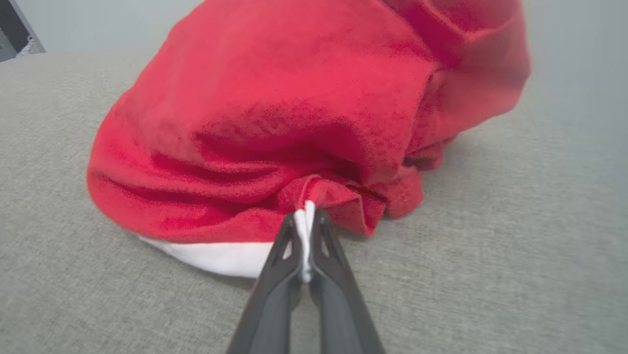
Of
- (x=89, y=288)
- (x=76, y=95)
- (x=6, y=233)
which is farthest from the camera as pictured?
(x=76, y=95)

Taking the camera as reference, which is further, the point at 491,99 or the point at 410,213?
the point at 410,213

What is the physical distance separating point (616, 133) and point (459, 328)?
17.9cm

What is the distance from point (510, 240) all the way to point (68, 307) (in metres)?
0.185

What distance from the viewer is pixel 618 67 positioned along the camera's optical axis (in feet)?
1.493

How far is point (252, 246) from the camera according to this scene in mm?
111

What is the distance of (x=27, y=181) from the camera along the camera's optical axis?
0.172 metres

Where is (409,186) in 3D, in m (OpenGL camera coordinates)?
(0.041, -0.004, -0.129)

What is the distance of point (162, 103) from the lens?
116 millimetres

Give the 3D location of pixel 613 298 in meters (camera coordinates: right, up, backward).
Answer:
(0.109, -0.044, -0.105)

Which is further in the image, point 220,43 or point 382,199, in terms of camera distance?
point 382,199

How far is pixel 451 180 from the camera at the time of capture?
155 millimetres

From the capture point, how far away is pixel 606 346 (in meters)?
0.093

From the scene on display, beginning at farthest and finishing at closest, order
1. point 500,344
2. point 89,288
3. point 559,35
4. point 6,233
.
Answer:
point 559,35 → point 6,233 → point 89,288 → point 500,344

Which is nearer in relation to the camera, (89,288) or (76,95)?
(89,288)

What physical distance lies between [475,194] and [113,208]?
0.168 meters

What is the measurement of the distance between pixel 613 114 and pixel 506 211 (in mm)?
145

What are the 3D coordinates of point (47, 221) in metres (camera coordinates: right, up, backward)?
(-0.140, -0.023, -0.146)

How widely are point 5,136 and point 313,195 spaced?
26.9 cm

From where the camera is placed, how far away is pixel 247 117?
90 millimetres

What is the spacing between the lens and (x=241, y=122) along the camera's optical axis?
0.091 metres

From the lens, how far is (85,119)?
224 millimetres

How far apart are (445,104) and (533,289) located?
7.6 cm
